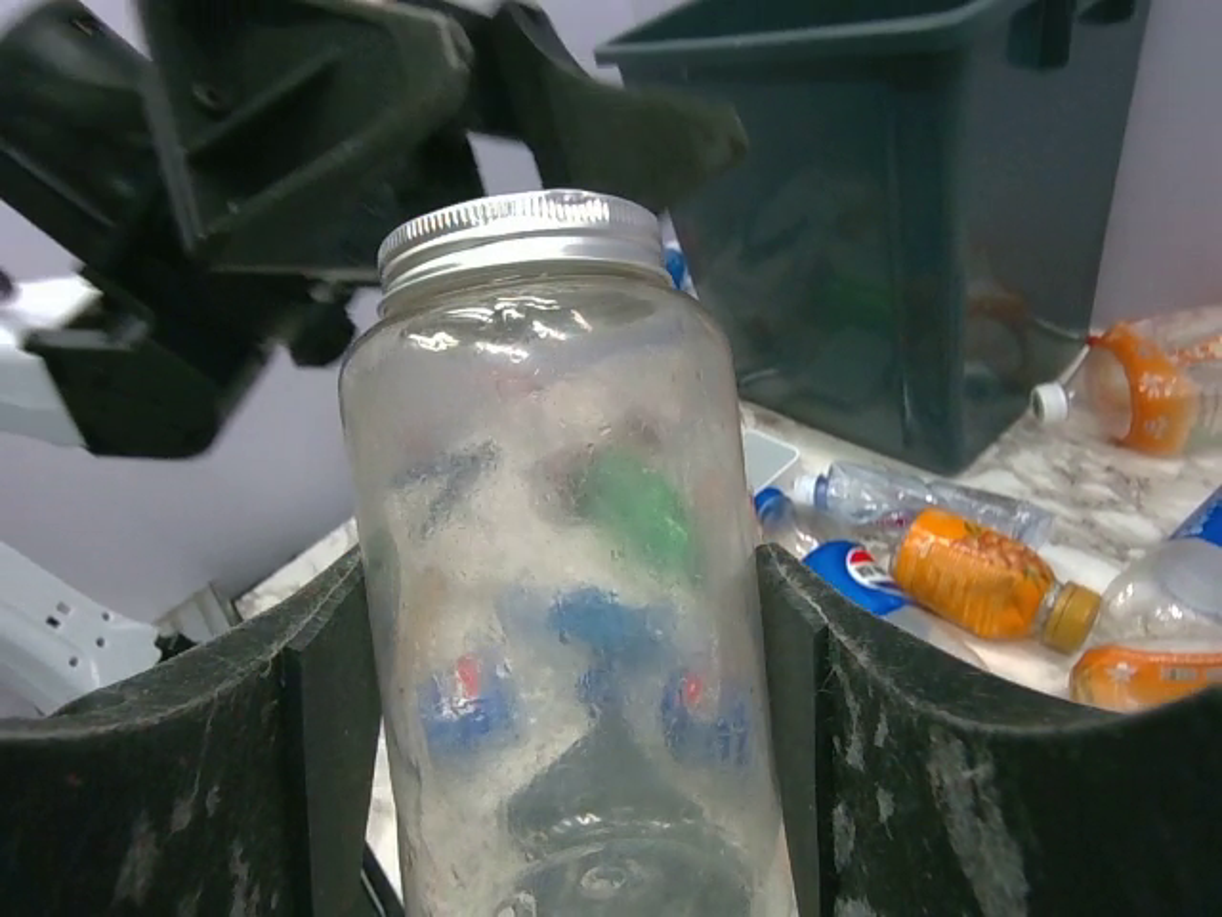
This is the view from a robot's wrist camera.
Q1. Not the length, the width: how wide is the orange-labelled bottle (cm)? Just the number.
A1. 6.3

Q2. What's the distance from my viewpoint to the bin (cm)? Just the number.
A2. 44.5

Q3. How much distance separates the camera from the orange-labelled bottle (cm)? Just the number.
A3. 45.8

